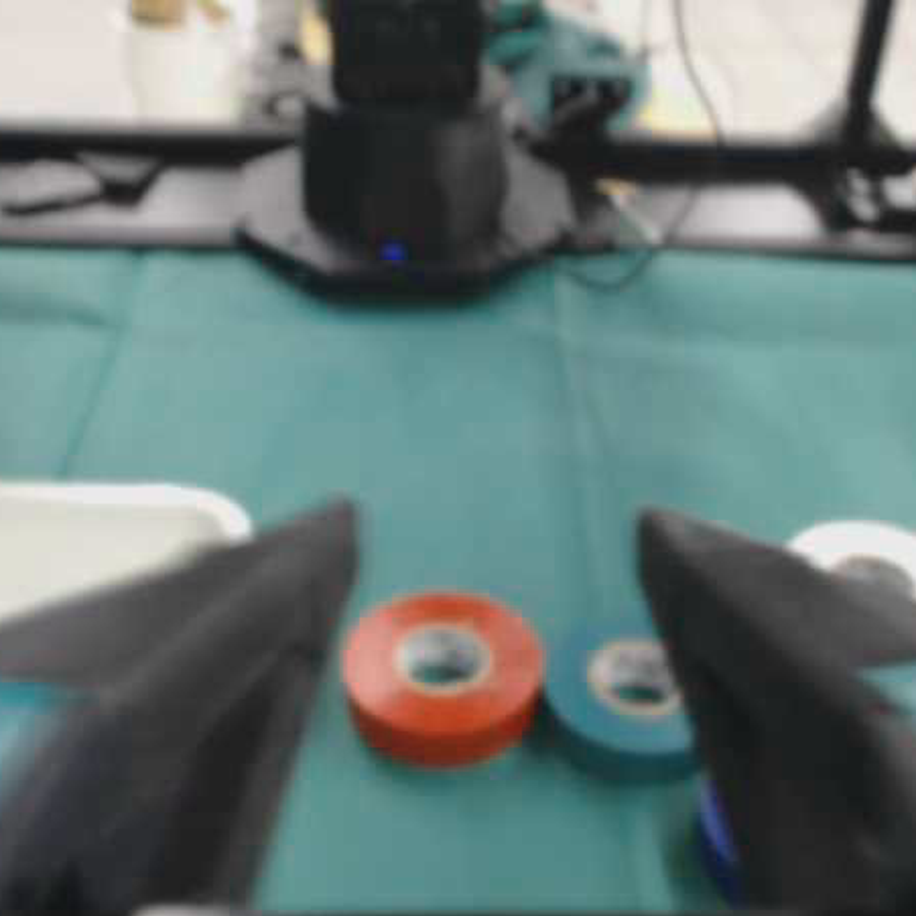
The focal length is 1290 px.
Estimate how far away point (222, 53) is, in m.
2.865
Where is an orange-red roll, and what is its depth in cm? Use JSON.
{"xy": [441, 665], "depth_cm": 49.3}
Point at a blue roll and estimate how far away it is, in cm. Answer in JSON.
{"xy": [608, 689], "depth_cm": 48.3}
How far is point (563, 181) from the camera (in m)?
0.877
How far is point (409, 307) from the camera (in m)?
0.745
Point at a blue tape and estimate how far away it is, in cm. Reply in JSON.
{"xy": [614, 742], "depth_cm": 44.5}
